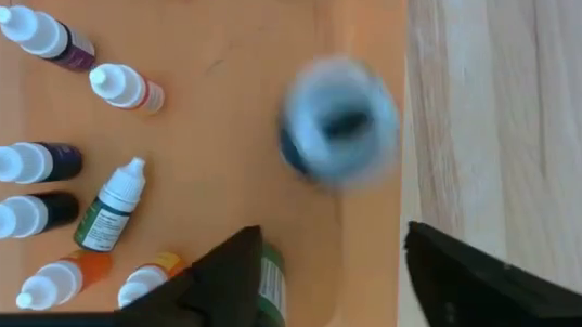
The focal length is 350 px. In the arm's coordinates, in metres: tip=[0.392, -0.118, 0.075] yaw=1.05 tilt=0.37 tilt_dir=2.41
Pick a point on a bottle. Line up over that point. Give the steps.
Bottle: at (43, 37)
Going straight down, the gripper lands at: (306, 209)
Gap right in the picture: about -0.111 m
Gap up in the picture: about 0.075 m
Picture right, in the arm's axes = (cos(yaw), sin(yaw)) = (cos(1.05), sin(1.05)) = (0.498, 0.867)
Picture up, in the arm's axes = (-sin(yaw), cos(yaw)) = (-0.867, 0.498)
Move = gap right * picture right + gap up * picture up = -0.111 * (0.498, 0.867) + 0.075 * (-0.867, 0.498) = (-0.120, -0.059) m
New position = tip + move = (0.392, -0.118) + (-0.120, -0.059) = (0.272, -0.177) m
Distance to move = sqrt((-0.120)^2 + (-0.059)^2) = 0.134 m
Lined up before the move (within 0.02 m)? 0.134 >= 0.02, so no
